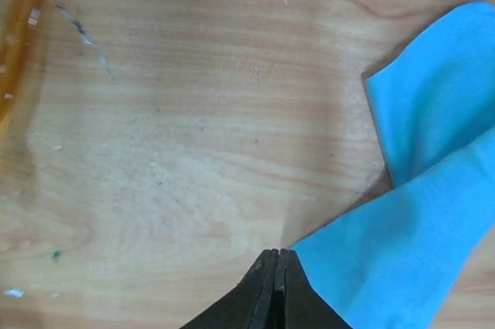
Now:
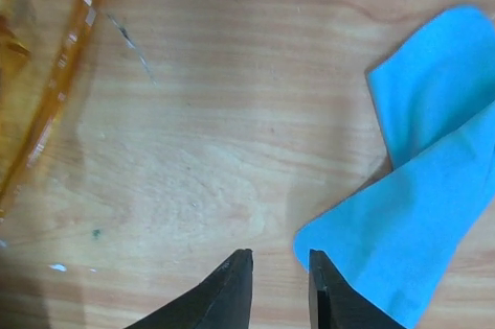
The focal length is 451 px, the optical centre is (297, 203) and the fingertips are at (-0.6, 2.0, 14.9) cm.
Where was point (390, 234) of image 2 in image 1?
[390, 256]
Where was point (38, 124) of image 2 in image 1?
out of view
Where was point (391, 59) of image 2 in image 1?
[393, 61]
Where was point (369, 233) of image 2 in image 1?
[366, 254]
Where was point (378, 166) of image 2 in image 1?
[374, 180]
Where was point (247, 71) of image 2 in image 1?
[226, 73]
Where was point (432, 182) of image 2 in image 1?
[438, 201]
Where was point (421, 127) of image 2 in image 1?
[425, 140]
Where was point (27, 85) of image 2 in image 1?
out of view
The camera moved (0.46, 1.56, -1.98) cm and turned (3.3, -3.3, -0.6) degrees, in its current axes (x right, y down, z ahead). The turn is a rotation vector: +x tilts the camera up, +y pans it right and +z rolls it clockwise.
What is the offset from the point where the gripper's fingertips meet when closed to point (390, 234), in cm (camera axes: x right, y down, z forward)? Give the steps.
In image 1: (390, 256)
Lens distortion: small
Corrected for the turn = (390, 256) rotated by (-3.3, 3.3, 0.6) degrees = (418, 285)
Shift in y = 285 - 234 = 51 px
Pixels from centre = 285 - 203 = 82 px
Depth = (focal length * move down - pixels from centre * move ahead) / shift = (451 * 1.56 - 82 * (-1.98)) / 51 = (703.56 - (-162.36)) / 51 = 865.92 / 51 = 17.0 cm
Right of the camera = (x - centre x) * depth / focal length = (390 - 297) * 17.0 / 451 = 3.5 cm
Down from the camera = (y - centre y) * depth / focal length = (234 - 203) * 17.0 / 451 = 1.2 cm
Offset = (right, down, depth) - fingertips = (3.5, 1.2, 17.0) - (-0.6, 2.0, 14.9) = (4.1, -0.8, 2.1) cm
Between the fingers? no
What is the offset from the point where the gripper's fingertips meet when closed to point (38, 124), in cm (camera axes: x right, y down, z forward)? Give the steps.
In image 1: out of view, so can't triangulate
Depth by eye: about 16.0 cm
Right of the camera = (x - centre x) * depth / focal length = (38 - 297) * 16.0 / 451 = -9.2 cm
Down from the camera = (y - centre y) * depth / focal length = (124 - 203) * 16.0 / 451 = -2.8 cm
Offset = (right, down, depth) - fingertips = (-9.2, -2.8, 16.0) - (-0.6, 2.0, 14.9) = (-8.6, -4.8, 1.1) cm
Between the fingers? no
